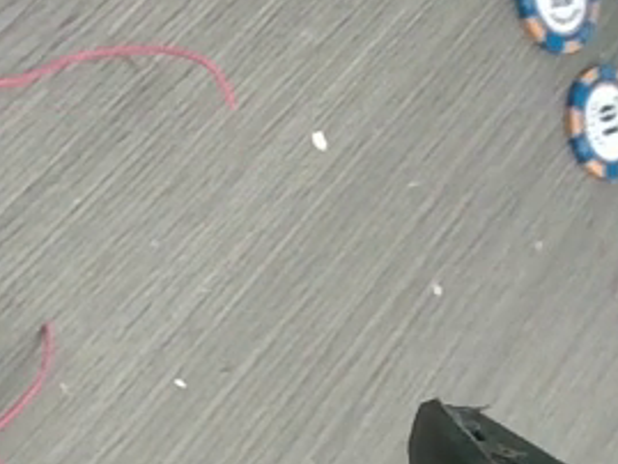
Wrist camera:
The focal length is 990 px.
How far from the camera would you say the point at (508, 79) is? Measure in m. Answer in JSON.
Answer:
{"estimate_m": 0.338}
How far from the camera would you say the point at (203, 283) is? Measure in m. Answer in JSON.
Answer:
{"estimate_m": 0.259}
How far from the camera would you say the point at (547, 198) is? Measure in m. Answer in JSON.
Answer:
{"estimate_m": 0.347}
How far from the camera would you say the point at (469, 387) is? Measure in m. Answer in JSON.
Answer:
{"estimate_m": 0.319}
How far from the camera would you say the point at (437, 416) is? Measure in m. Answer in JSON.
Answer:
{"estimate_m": 0.138}
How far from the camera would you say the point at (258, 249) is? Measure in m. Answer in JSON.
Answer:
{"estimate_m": 0.271}
